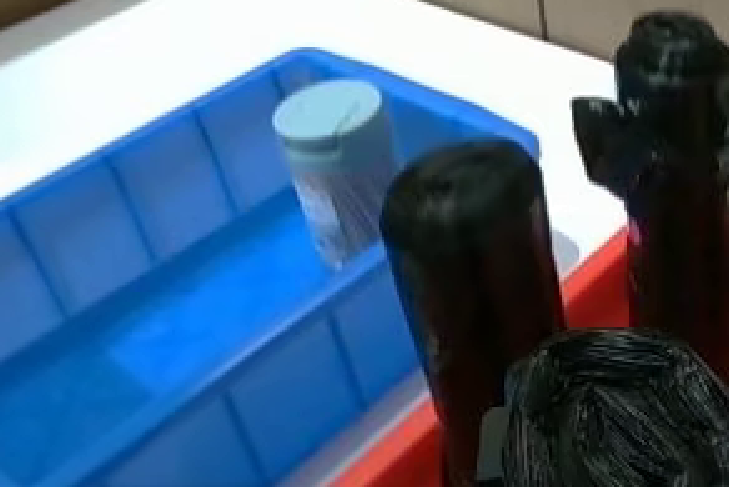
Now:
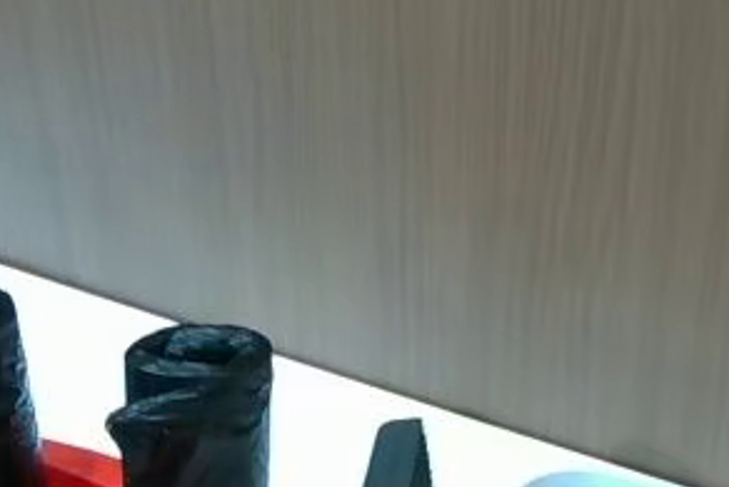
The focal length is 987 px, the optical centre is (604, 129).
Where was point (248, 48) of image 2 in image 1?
out of view
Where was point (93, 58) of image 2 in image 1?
out of view
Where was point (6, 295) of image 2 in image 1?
[721, 39]
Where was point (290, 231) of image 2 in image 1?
out of view
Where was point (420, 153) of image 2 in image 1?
out of view
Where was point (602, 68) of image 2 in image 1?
out of view
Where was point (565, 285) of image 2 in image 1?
out of view
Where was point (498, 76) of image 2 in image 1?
out of view
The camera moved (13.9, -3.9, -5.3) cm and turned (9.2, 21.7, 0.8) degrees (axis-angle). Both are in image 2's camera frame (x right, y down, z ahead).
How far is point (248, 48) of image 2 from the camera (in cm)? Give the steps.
In image 1: out of view, so can't triangulate
Depth by eye ≈ 51.1 cm
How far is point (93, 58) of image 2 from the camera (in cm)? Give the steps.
In image 1: out of view, so can't triangulate
Depth by eye ≈ 55.0 cm
